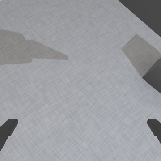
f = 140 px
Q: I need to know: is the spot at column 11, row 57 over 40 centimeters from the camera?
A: No
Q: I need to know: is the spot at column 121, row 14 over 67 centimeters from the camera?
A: No
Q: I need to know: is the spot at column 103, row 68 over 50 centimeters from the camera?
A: No
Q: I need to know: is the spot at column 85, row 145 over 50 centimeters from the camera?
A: No
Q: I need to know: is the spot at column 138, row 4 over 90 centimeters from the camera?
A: No
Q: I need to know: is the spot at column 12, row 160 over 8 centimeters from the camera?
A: Yes
